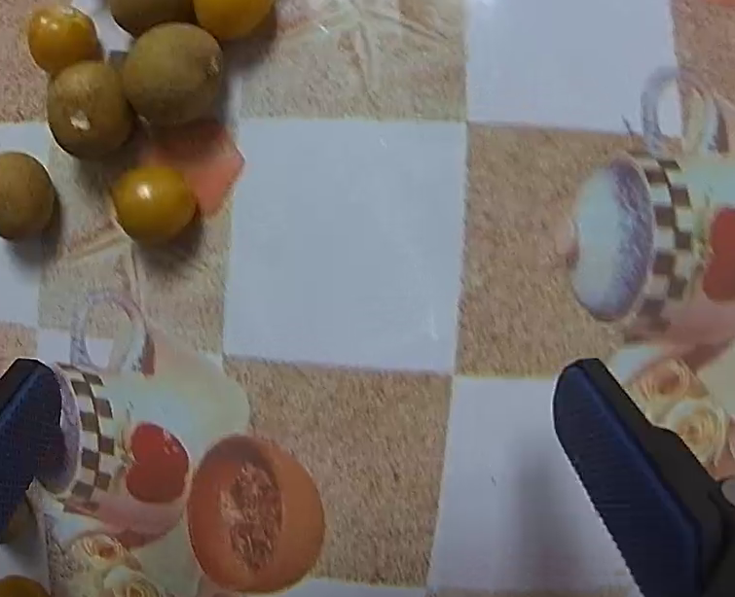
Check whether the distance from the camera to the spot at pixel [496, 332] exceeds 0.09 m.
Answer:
yes
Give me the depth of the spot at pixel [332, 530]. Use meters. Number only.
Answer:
0.165
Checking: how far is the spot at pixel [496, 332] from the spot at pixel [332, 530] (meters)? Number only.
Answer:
0.073
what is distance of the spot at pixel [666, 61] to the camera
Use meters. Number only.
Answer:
0.146
